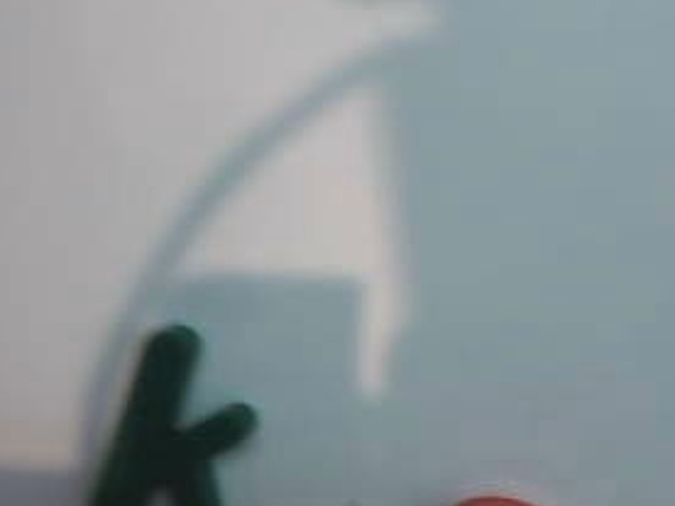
The depth of pixel (240,311) is 166 millimeters.
The depth of pixel (50,426) is 173 millimeters.
The depth of pixel (627,468) is 155 millimeters.
The depth of pixel (546,409) is 157 millimeters.
